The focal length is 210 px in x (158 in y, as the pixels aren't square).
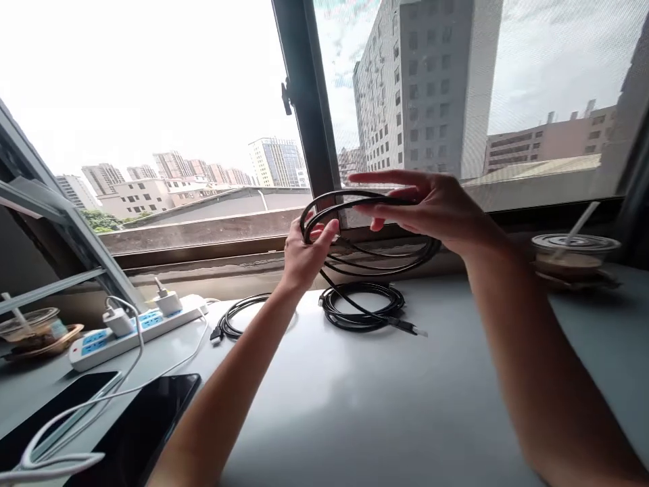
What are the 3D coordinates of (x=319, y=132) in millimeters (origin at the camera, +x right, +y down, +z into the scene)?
(-11, -303, 438)

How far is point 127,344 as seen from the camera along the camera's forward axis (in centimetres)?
36.6

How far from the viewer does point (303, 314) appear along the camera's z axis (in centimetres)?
43.8

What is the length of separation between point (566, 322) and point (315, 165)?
61.4cm

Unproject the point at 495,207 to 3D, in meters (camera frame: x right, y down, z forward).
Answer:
(0.988, -0.275, 1.291)

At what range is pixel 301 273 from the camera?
229 millimetres

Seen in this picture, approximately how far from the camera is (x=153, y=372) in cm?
33.9

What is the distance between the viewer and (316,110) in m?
0.43

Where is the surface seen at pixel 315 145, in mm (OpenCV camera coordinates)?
(-21, -270, 444)

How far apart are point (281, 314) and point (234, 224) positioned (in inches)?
16.62

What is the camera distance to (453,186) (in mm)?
174

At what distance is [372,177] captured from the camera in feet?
0.65

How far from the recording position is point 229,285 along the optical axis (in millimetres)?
553

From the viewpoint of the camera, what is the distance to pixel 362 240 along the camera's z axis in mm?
560
